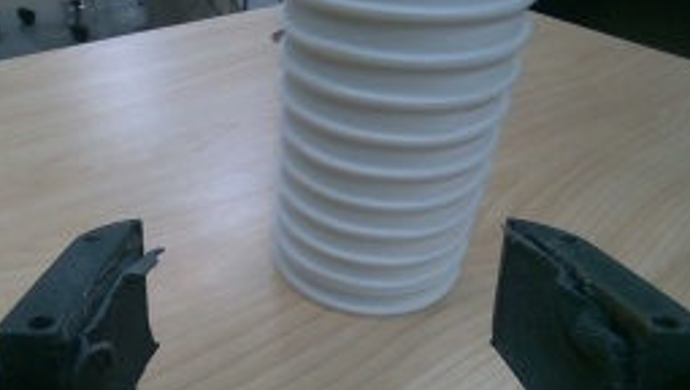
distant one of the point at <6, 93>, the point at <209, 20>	the point at <209, 20>
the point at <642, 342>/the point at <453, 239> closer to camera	the point at <642, 342>
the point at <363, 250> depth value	23.1 centimetres
